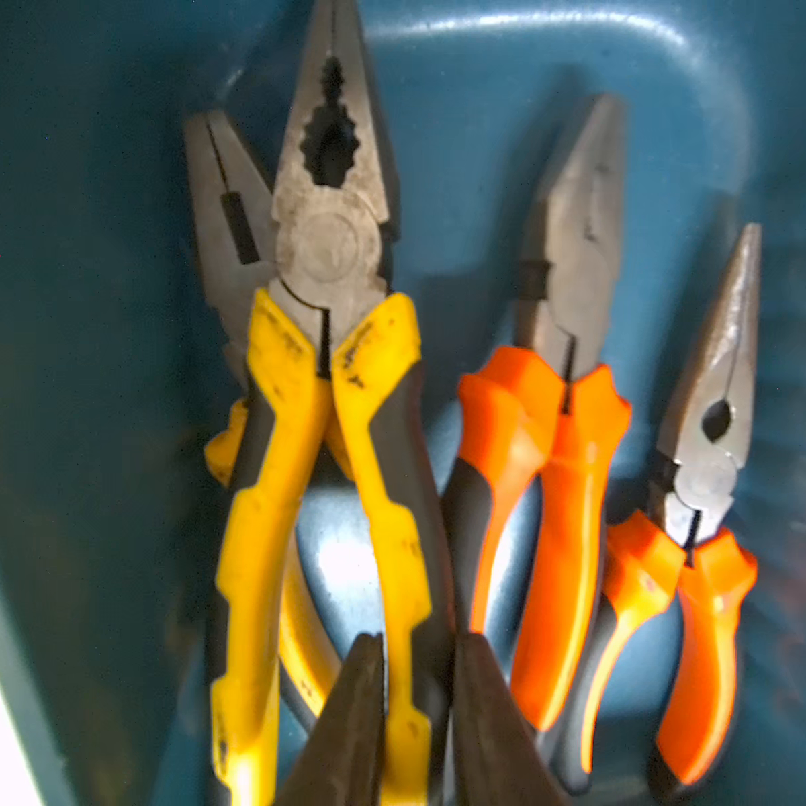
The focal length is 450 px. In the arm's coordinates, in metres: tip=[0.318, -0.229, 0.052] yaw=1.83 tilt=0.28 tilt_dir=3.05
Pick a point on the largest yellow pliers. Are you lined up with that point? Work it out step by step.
Largest yellow pliers: at (335, 359)
Going straight down, the gripper lands at: (420, 654)
Gap right in the picture ≈ -0.015 m
Gap up in the picture ≈ 0.060 m
Picture right, in the arm's axes = (cos(yaw), sin(yaw)) = (cos(1.83), sin(1.83)) = (-0.256, 0.967)
Picture up, in the arm's axes = (-sin(yaw), cos(yaw)) = (-0.967, -0.256)
Move = gap right × picture right + gap up × picture up = -0.015 × (-0.256, 0.967) + 0.060 × (-0.967, -0.256) = (-0.054, -0.030) m
Goal = tip + move = (0.318, -0.229) + (-0.054, -0.030) = (0.264, -0.259) m
Length of the move = √((-0.054)² + (-0.030)²) = 0.062 m
Lined up (within 0.02 m)? 0.062 ≥ 0.02, so no
